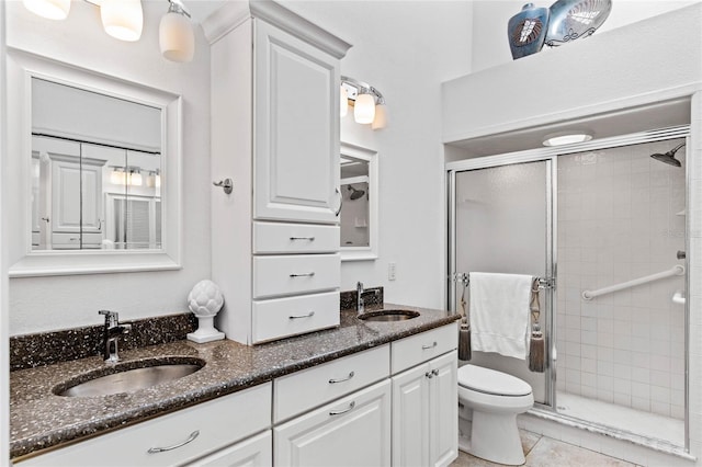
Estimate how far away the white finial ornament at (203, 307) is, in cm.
151.1
